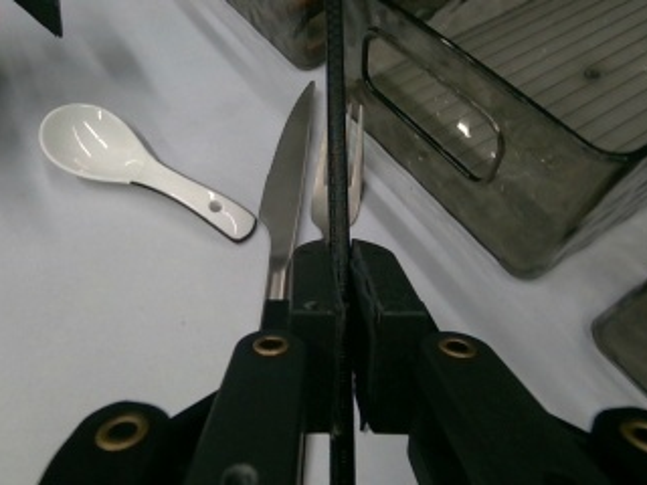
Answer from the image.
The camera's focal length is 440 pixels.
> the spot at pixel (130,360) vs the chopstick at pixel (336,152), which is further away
spot at pixel (130,360)
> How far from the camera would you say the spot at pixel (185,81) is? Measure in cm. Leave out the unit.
27.6
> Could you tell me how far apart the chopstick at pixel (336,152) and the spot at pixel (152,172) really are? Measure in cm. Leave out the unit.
14.8
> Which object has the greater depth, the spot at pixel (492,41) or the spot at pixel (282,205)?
spot at pixel (492,41)
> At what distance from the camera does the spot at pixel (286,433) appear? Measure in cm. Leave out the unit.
5.2
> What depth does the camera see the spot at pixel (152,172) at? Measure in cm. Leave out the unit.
21.7
